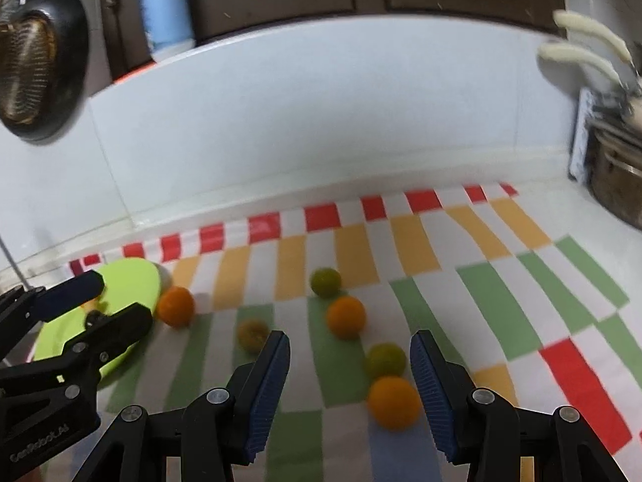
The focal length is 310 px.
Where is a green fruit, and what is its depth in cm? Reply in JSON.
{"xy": [324, 282], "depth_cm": 26.8}
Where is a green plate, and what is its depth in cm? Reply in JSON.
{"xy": [131, 280], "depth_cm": 31.5}
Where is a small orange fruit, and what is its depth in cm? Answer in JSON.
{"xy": [175, 309], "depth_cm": 24.8}
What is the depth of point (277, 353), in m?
0.100
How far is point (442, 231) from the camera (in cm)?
34.0
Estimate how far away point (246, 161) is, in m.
0.355
